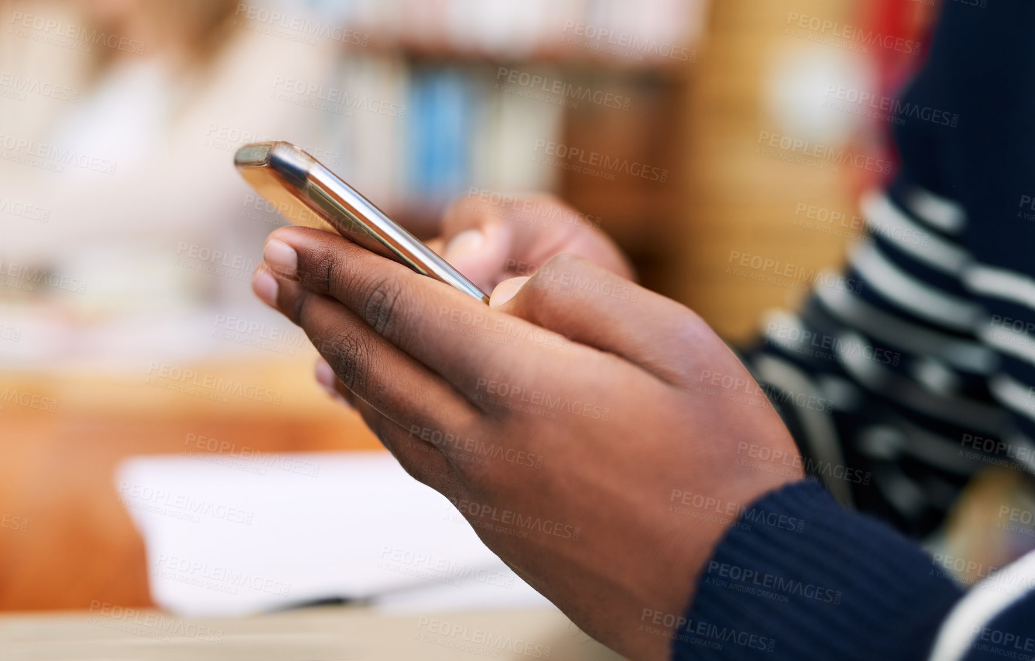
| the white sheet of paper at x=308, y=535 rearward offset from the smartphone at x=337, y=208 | 13.8 centimetres |
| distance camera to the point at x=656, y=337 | 35.5 centimetres |
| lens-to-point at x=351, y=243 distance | 39.2 centimetres |
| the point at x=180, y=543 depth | 49.8 centimetres |
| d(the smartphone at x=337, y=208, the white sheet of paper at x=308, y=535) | 20.0 centimetres |
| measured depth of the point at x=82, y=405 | 70.2 centimetres |
